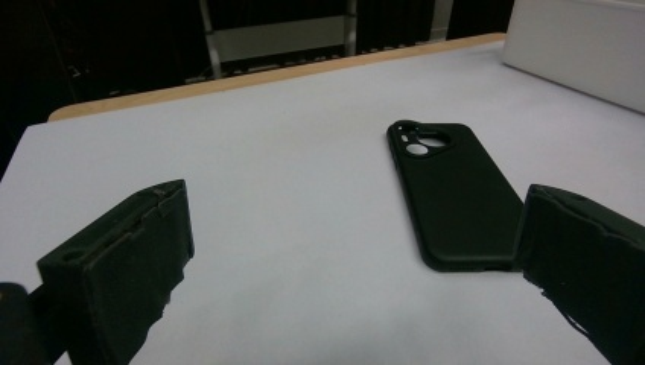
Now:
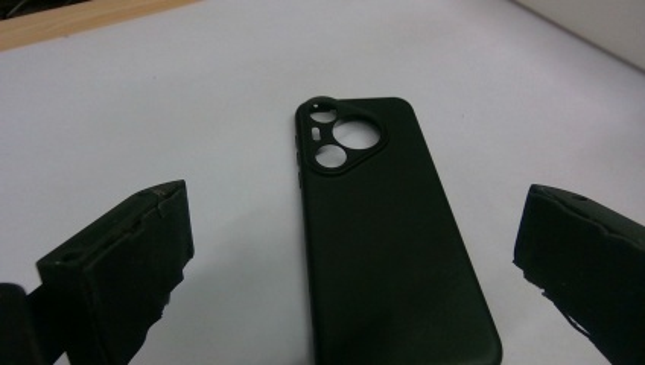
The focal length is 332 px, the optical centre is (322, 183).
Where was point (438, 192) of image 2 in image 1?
[496, 170]
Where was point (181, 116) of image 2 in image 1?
[308, 130]
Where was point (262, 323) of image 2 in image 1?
[378, 232]
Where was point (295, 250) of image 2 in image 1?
[396, 199]
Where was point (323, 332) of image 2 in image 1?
[424, 231]
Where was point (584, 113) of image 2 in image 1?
[608, 140]
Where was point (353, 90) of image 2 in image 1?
[426, 122]
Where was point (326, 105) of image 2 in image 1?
[409, 124]
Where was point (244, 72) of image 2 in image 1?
[346, 110]
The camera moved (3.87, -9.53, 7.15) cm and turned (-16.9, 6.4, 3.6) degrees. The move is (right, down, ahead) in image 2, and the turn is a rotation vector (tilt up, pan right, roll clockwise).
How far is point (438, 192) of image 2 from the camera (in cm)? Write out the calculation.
Match in image 1: (496, 170)
Lens distortion: small
With the camera's turn undone = (496, 170) rotated by (16.9, -6.4, -3.6) degrees = (456, 61)
Shift in y = 61 − 192 = -131 px
Pixels from centre = 61 − 183 = -122 px
Depth = (focal length × move down − pixels from centre × move ahead) / shift = (332 × (-9.53) − (-122) × 7.15) / (-131) = (-3163.96 − (-872.3)) / (-131) = -2291.66 / (-131) = 17.5 cm
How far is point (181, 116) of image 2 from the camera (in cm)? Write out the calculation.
Match in image 1: (308, 130)
Lens distortion: small
With the camera's turn undone = (308, 130) rotated by (16.9, -6.4, -3.6) degrees = (260, 22)
Shift in y = 22 − 116 = -94 px
Pixels from centre = 22 − 183 = -161 px
Depth = (focal length × move down − pixels from centre × move ahead) / shift = (332 × (-9.53) − (-161) × 7.15) / (-94) = (-3163.96 − (-1151.15)) / (-94) = -2012.81 / (-94) = 21.4 cm
